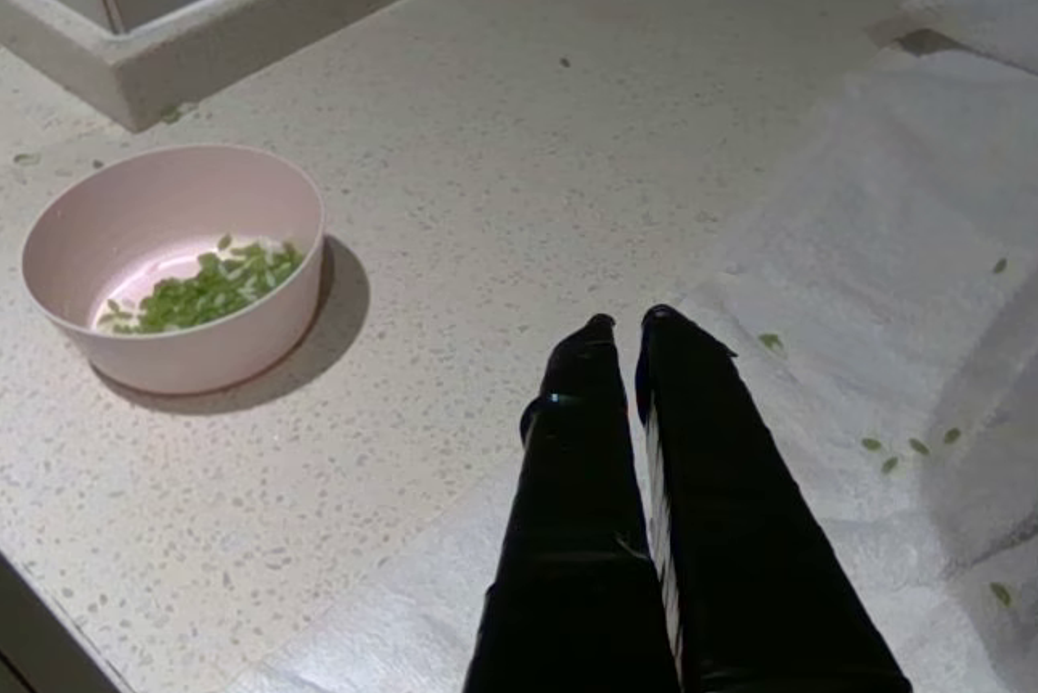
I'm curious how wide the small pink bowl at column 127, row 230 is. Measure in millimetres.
120 mm
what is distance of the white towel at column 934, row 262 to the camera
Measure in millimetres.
453 mm
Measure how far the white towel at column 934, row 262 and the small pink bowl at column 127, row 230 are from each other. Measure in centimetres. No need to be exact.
36 cm
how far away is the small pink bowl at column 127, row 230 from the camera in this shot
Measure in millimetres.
454 mm
